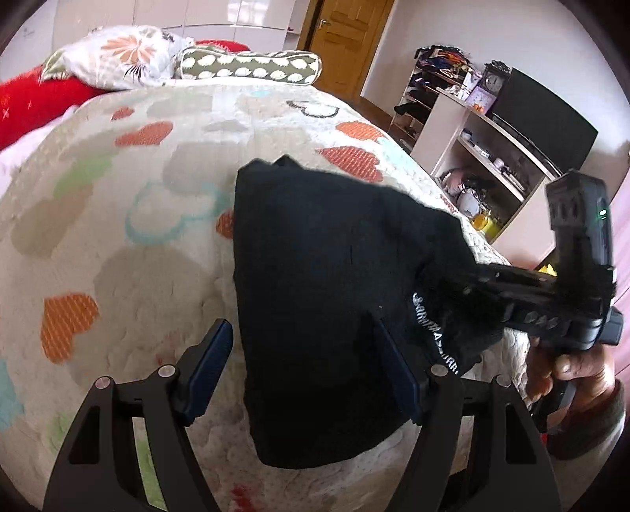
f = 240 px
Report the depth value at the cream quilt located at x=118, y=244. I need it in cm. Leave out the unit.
15
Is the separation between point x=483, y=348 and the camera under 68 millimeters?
No
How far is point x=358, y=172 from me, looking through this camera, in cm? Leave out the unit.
29
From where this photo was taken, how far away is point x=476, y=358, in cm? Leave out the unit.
13
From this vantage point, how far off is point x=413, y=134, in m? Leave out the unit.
1.84
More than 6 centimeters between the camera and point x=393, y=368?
Yes
